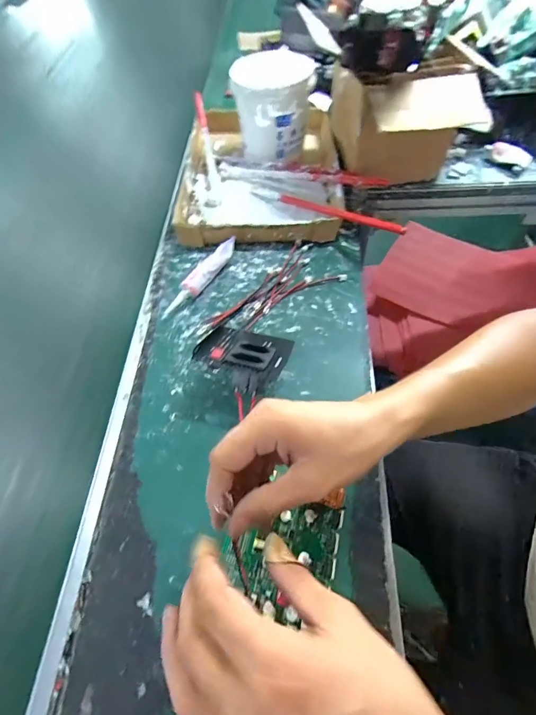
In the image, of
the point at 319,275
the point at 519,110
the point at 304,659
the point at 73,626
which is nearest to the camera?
the point at 304,659

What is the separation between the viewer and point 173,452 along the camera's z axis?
373 millimetres

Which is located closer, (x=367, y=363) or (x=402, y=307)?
(x=367, y=363)

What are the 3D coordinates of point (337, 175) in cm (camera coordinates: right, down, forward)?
(10.0, -26.5, 53.2)

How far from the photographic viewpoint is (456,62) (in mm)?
436

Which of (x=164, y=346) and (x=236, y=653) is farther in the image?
(x=164, y=346)

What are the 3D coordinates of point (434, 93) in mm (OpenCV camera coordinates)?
(209, -333, 462)

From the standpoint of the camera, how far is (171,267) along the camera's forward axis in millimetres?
520

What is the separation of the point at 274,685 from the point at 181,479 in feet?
0.729

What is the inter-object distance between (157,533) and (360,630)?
0.216 meters

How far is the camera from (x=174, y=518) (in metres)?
0.341

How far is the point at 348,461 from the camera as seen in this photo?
0.749 ft

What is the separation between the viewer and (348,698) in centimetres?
15.5

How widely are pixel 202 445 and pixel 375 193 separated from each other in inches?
17.99

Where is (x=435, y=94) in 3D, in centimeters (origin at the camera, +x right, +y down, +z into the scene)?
(21.2, -33.3, 46.4)

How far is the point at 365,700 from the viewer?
0.156 m

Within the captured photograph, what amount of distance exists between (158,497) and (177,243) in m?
0.356

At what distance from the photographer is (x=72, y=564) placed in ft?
1.086

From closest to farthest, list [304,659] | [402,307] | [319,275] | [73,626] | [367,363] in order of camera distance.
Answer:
[304,659] < [73,626] < [367,363] < [319,275] < [402,307]

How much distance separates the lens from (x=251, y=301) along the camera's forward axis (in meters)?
0.464

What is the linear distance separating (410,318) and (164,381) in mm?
793

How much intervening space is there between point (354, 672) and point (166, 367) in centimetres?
33.2

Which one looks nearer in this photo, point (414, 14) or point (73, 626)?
point (73, 626)
